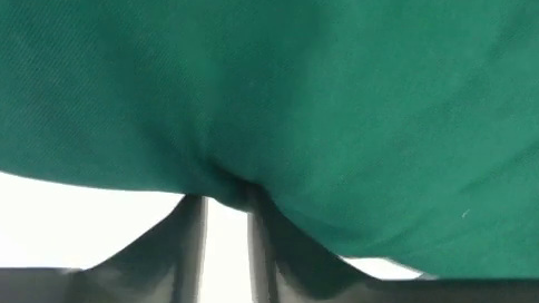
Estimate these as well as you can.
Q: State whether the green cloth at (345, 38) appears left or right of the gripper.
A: Going by the photo, right.
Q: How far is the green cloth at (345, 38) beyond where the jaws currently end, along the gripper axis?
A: The green cloth at (345, 38) is 0.010 m ahead.
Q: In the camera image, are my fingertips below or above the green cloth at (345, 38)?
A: In the camera image, the fingertips are below the green cloth at (345, 38).
